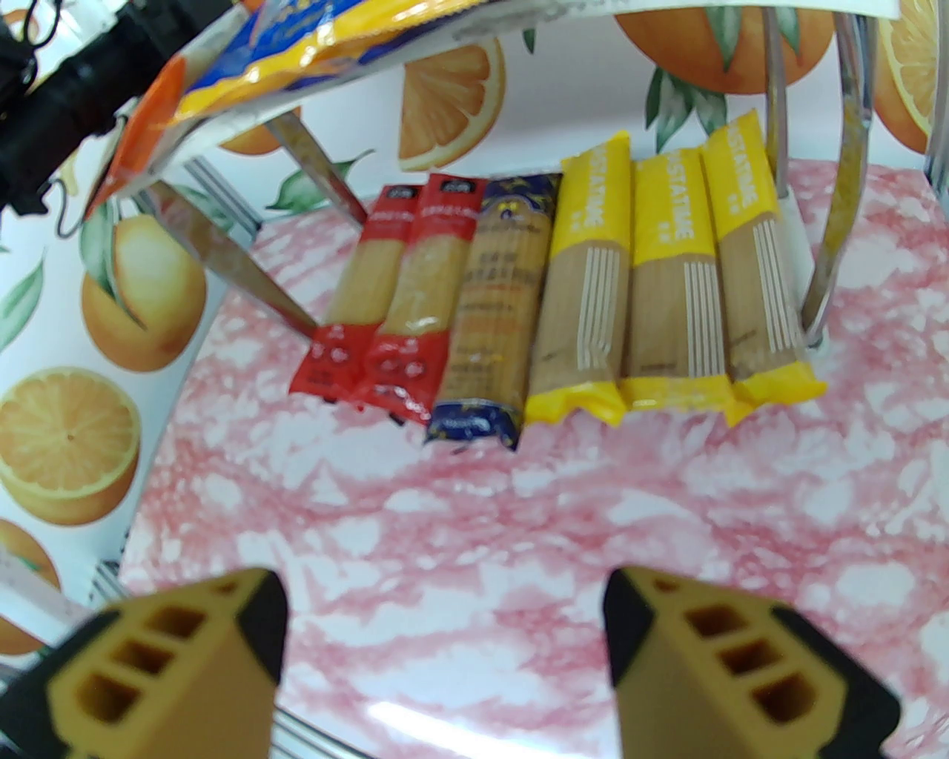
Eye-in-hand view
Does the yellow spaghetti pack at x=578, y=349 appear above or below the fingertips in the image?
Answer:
above
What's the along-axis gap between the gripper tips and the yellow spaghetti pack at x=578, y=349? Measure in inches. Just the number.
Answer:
9.6
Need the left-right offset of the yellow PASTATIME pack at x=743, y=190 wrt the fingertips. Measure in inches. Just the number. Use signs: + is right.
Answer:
+9.6
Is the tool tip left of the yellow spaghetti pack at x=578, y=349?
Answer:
yep
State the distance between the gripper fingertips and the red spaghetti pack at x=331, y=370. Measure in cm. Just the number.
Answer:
37.4
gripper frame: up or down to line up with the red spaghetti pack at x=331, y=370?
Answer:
down
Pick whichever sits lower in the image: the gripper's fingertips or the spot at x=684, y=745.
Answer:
the spot at x=684, y=745
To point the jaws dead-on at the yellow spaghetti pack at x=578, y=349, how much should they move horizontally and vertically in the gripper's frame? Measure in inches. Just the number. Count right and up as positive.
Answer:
+3.6, -2.5
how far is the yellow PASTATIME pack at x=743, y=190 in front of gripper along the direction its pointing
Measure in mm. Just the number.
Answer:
300
